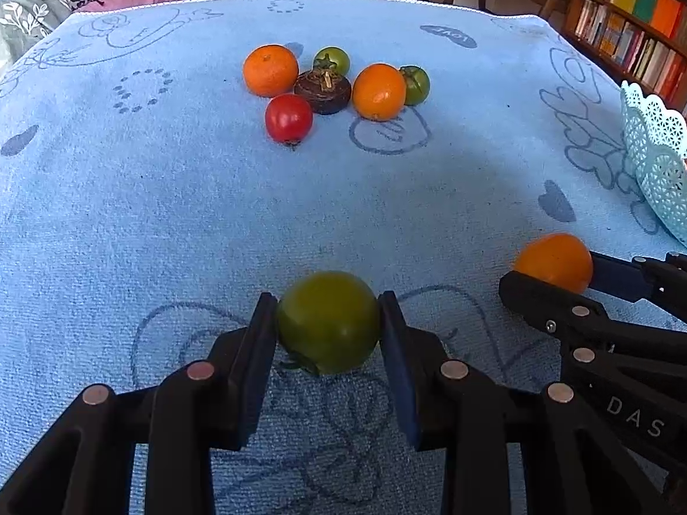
> Suppose scene points in front of the lens get negative z values. Which object's z is the minimum of the two, the small red tomato at (290,115) or the green tomato at (329,316)?
the small red tomato
> Which is nearer to bumping into the bottom border of the picture: the small red tomato at (290,115) or the green tomato at (329,316)?
the green tomato
> Rebuilding this photo as paper cutout layers, should the small red tomato at (290,115) be placed in front of the green tomato at (329,316)?
no
